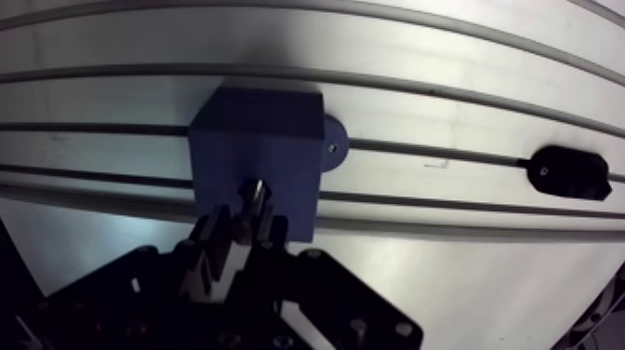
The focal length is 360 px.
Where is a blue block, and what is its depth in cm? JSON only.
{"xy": [257, 127], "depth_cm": 19.3}
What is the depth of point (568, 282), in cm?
35.2
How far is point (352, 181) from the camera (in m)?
0.28
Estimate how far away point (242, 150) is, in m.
0.19
